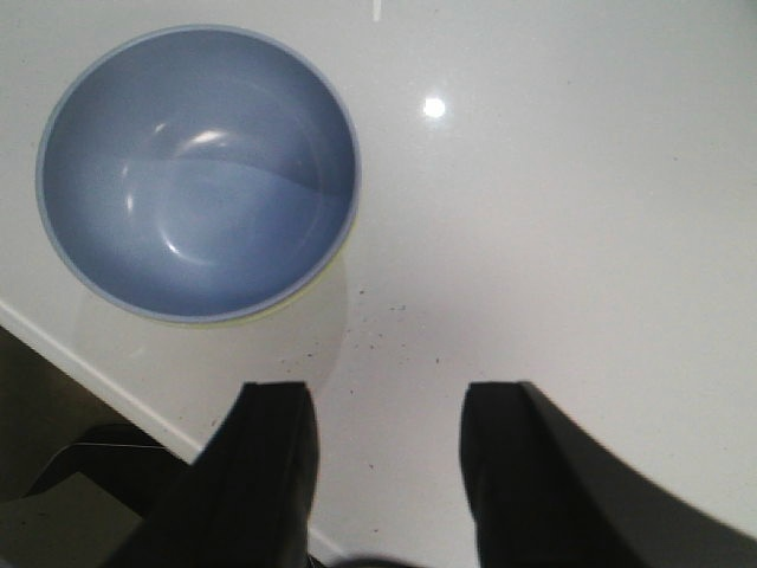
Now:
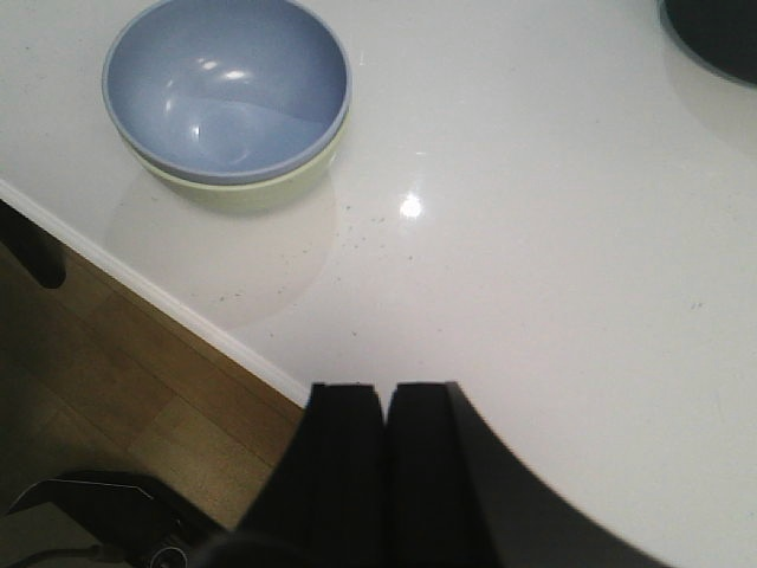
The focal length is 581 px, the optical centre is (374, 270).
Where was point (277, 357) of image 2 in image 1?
hidden
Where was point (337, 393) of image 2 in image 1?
on the gripper
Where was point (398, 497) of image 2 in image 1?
on the gripper
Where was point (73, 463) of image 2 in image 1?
[101, 420]
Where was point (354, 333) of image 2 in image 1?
[370, 465]
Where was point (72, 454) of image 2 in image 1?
[99, 412]
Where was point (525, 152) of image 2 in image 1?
[576, 212]
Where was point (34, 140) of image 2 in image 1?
out of view
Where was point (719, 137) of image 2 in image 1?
out of view
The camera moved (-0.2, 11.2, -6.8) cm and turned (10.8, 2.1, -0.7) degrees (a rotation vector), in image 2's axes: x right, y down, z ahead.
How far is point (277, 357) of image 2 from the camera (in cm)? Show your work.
In image 1: hidden, so can't triangulate
Depth ≈ 32.3 cm
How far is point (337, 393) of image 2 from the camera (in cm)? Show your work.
In image 1: it moves with the camera, so can't triangulate
Depth ≈ 10.5 cm
